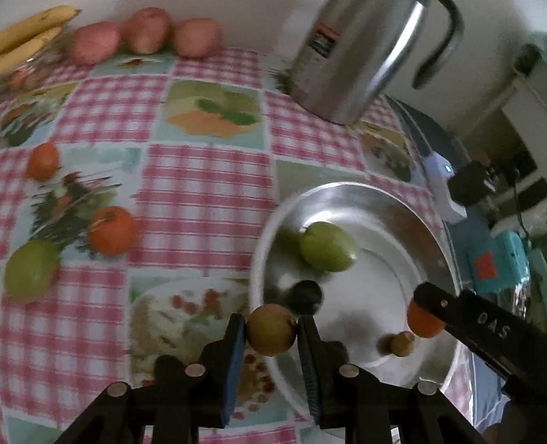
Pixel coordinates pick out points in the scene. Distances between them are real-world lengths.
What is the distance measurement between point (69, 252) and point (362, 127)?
38.7 centimetres

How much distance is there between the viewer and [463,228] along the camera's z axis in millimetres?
346

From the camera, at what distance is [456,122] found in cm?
50.7

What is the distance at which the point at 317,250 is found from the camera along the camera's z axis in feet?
0.641

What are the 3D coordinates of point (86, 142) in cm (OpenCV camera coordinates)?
(-18.3, -8.5, 20.1)

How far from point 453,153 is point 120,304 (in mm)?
640

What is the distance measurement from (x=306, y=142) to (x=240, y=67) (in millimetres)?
166

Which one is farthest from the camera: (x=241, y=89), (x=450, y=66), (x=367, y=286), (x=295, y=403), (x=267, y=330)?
(x=450, y=66)

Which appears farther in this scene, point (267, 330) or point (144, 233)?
point (144, 233)

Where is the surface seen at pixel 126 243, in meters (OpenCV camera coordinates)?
(-0.101, 0.013, 0.160)

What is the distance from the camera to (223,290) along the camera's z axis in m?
0.185

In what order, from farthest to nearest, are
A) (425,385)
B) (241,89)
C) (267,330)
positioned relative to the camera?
(241,89), (267,330), (425,385)

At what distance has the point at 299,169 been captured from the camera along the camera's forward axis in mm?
266

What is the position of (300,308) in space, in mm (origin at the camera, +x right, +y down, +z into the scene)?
(20, 63, 182)

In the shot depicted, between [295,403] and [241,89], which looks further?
[241,89]

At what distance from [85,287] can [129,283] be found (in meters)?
0.036

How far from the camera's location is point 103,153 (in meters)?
0.202

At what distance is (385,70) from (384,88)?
0.123ft

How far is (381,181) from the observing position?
0.305 m

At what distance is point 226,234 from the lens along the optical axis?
0.207 metres

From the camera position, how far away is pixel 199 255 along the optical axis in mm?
192

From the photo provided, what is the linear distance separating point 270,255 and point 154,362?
4.28 inches

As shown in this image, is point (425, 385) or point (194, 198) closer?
point (425, 385)
